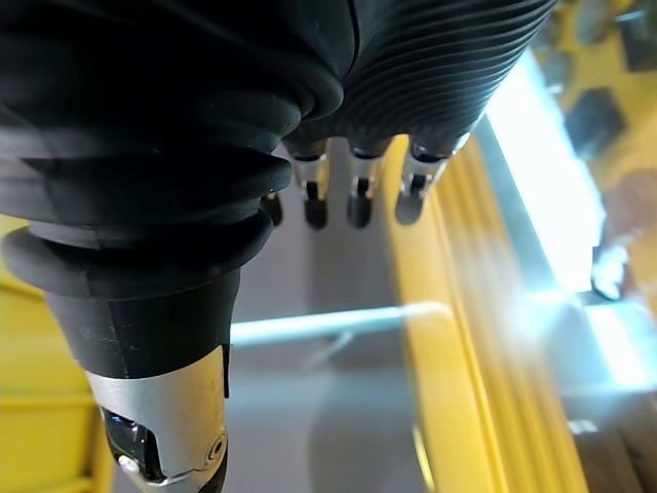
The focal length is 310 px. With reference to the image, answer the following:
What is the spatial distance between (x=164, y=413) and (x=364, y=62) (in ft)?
0.32

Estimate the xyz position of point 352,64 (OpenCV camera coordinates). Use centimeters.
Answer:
(0.7, -4.3, 6.8)

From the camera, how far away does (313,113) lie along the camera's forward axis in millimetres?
70

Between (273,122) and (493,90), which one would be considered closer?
(273,122)

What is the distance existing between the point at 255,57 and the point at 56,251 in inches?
1.89

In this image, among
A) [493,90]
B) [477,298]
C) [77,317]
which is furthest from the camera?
[477,298]

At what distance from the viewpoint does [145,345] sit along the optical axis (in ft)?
0.21

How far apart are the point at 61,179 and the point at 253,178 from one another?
0.096 feet

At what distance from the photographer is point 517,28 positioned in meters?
0.06

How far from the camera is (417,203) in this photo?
0.535 ft

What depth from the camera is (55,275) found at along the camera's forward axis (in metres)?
0.05

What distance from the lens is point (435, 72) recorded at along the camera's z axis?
0.07 meters

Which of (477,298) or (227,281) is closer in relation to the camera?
(227,281)

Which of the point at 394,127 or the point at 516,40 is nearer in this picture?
the point at 516,40

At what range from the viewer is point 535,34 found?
7.0 centimetres

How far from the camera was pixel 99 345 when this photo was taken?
63mm

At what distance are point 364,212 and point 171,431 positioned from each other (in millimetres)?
141

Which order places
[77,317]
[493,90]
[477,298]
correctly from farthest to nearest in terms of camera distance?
[477,298], [493,90], [77,317]

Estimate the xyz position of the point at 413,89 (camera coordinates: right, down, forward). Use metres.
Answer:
(0.024, -0.044, 0.080)

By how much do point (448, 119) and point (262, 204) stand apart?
0.07 metres

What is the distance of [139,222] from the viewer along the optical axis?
5.1 cm

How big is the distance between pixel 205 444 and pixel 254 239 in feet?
0.21

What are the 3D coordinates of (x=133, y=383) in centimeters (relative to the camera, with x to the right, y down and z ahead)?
(-4.1, 2.8, 6.8)
